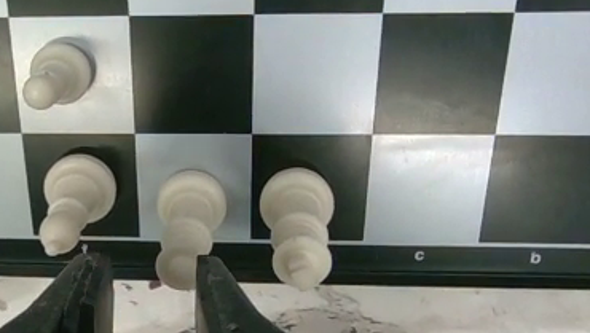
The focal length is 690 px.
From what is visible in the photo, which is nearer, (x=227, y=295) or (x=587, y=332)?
(x=227, y=295)

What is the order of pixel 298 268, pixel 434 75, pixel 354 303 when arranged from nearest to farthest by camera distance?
pixel 298 268 < pixel 434 75 < pixel 354 303

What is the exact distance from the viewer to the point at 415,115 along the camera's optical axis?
187mm

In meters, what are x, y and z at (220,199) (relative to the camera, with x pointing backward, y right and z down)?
(-0.186, -0.020, 0.009)

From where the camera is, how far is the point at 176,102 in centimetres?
18.0

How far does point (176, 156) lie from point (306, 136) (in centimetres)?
3.5

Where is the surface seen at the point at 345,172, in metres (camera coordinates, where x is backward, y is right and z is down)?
(-0.191, 0.013, 0.002)

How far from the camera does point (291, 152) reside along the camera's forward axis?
0.616ft

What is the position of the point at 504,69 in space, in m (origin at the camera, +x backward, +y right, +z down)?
(-0.184, 0.051, -0.024)

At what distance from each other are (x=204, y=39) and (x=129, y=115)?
29mm

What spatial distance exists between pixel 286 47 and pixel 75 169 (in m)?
0.063

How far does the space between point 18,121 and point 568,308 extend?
0.176 m

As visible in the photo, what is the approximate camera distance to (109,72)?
0.176m

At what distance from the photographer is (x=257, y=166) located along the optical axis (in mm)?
188

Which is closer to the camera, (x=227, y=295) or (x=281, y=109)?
(x=227, y=295)

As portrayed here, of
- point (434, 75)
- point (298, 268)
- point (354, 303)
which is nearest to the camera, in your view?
point (298, 268)

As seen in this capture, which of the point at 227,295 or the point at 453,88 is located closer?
the point at 227,295

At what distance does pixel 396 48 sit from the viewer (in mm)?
180

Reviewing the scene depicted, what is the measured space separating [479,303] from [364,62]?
0.093 metres

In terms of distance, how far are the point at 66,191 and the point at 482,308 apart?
0.135 meters

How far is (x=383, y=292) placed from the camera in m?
0.225

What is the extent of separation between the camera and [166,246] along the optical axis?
0.166 m

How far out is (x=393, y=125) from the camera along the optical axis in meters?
0.187
